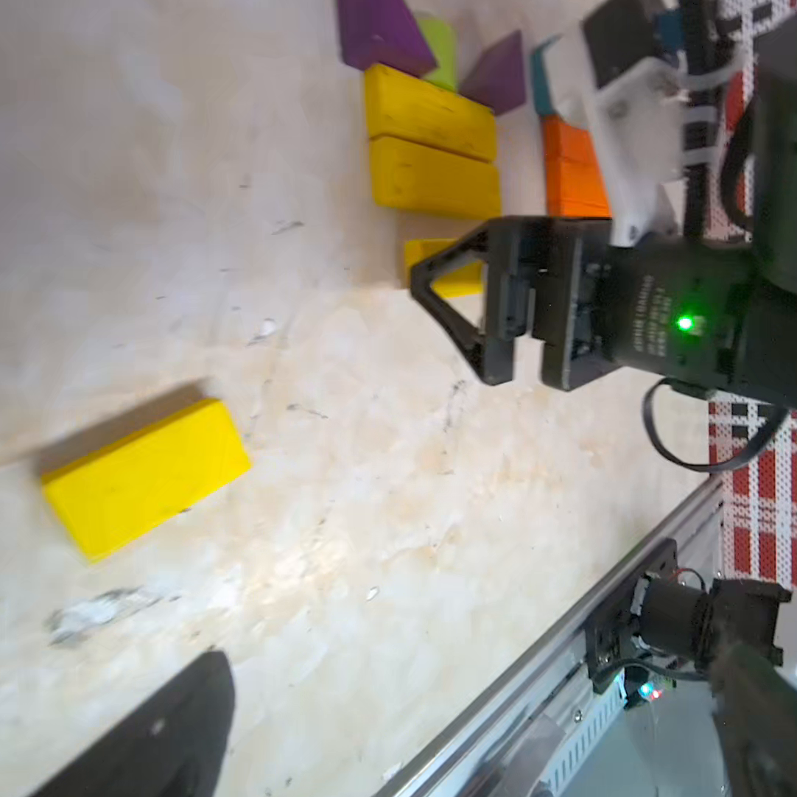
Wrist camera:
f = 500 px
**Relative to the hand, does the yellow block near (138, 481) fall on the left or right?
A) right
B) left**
B

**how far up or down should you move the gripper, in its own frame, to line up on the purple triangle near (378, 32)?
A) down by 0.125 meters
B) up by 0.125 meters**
B

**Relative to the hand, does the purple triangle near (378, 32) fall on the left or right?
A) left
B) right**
A

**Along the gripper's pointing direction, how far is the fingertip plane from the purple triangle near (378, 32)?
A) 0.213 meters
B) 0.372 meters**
A

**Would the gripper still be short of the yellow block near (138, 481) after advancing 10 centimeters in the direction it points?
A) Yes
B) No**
B

